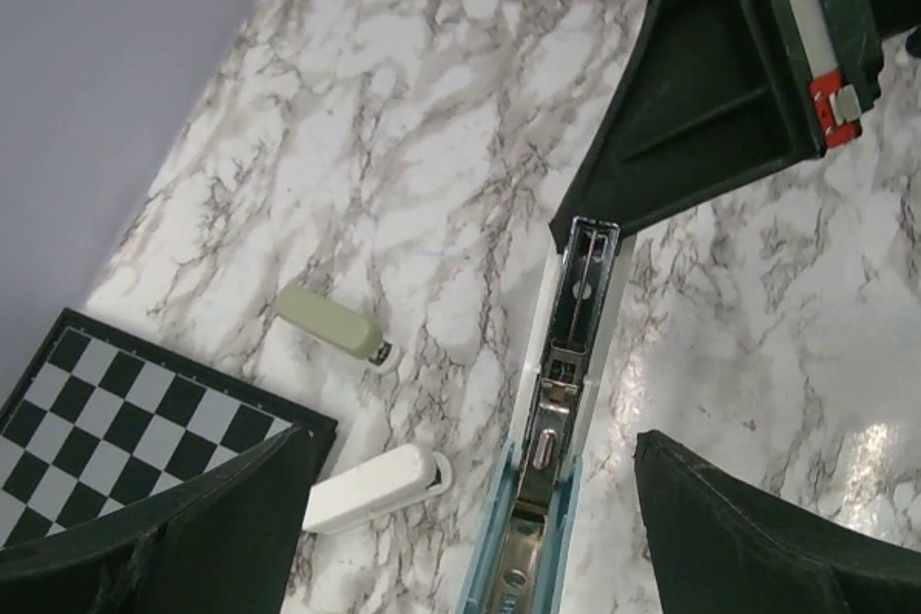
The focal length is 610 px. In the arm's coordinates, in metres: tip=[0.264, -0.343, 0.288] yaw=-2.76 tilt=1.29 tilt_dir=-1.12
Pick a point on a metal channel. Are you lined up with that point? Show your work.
Metal channel: at (591, 252)
Spot straight below the gripper: (519, 488)
Offset right in the picture ≈ 0.030 m
Offset up in the picture ≈ 0.075 m
Picture right, in the arm's axes = (cos(yaw), sin(yaw)) = (cos(-2.76), sin(-2.76)) = (-0.928, -0.372)
Picture up, in the arm's axes = (-sin(yaw), cos(yaw)) = (0.372, -0.928)
Move = offset right · picture right + offset up · picture up = 0.030 · (-0.928, -0.372) + 0.075 · (0.372, -0.928) = (0.000, -0.081) m
Goal = tip + move = (0.264, -0.343) + (0.000, -0.081) = (0.264, -0.424) m
Distance to move = √(0.000² + (-0.081)²) = 0.081 m
Lined up (within 0.02 m)? 0.081 ≥ 0.02, so no
